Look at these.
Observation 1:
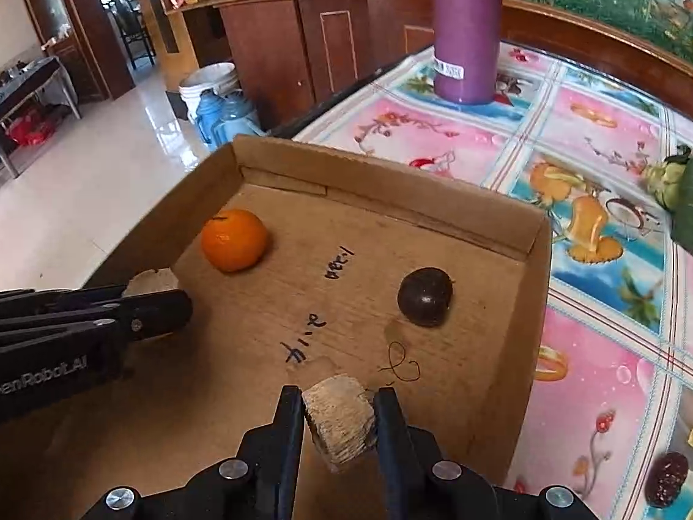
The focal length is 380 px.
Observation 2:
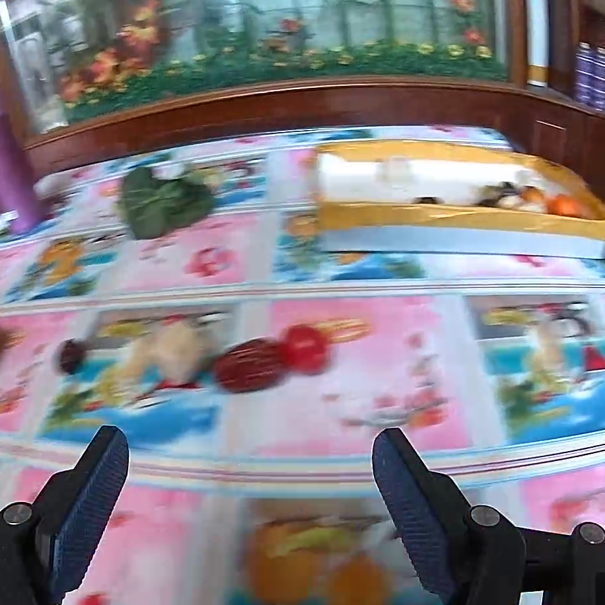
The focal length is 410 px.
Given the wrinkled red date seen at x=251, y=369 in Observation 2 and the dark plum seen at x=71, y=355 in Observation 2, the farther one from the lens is the dark plum.
